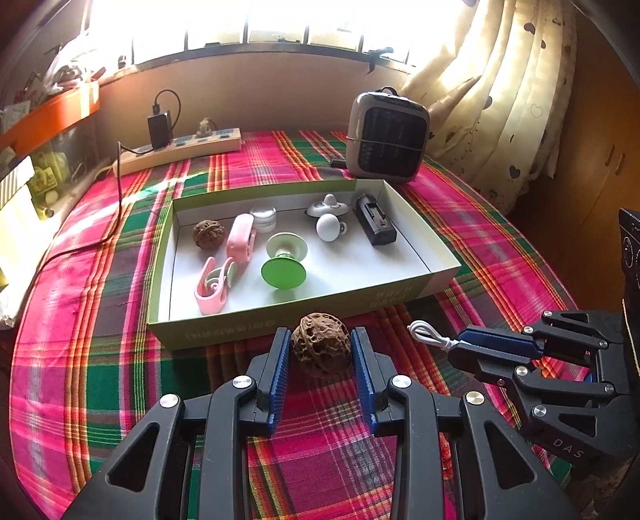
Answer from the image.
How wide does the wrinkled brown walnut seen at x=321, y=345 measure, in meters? 0.027 meters
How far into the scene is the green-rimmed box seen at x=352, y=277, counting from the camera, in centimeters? 21.1 centimeters
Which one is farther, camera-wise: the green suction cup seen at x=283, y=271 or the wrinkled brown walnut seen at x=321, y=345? the green suction cup
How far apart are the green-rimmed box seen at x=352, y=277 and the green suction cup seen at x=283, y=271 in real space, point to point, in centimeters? 6.4 centimeters
